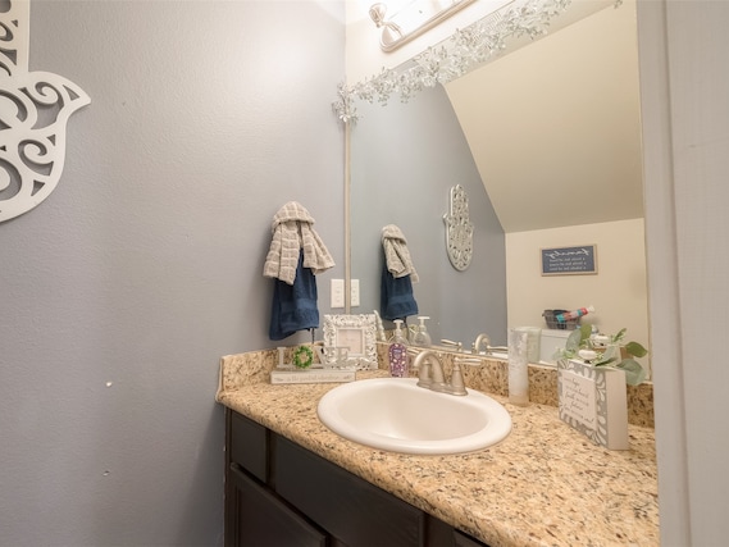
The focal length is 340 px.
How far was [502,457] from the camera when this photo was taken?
24.2 inches

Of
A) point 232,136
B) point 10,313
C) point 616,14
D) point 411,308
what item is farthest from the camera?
point 411,308

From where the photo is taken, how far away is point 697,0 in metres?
0.30

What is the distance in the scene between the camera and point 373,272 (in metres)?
1.36

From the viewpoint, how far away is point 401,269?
130cm

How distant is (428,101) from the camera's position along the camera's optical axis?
4.06ft

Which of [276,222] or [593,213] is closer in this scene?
[593,213]

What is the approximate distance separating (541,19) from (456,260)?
2.31 ft

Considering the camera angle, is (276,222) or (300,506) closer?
(300,506)

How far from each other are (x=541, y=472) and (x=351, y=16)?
1.66 metres

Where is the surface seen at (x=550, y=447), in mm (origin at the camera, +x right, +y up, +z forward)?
(351, -331, 659)

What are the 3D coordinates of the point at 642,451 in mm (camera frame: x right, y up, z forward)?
(515, -332, 654)

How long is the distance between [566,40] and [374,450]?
3.67 feet

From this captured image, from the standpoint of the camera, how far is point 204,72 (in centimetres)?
102

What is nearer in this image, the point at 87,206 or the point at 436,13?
the point at 87,206

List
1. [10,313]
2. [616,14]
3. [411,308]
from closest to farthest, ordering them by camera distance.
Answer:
1. [10,313]
2. [616,14]
3. [411,308]

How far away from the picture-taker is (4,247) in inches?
27.6

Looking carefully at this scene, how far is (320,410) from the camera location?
79 centimetres

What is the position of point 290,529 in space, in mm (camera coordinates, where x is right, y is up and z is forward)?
(-171, -581, 753)

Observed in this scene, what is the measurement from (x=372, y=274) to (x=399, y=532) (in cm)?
91

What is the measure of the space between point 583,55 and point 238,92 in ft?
3.26

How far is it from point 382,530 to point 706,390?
516 mm

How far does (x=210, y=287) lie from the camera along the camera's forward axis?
100 cm
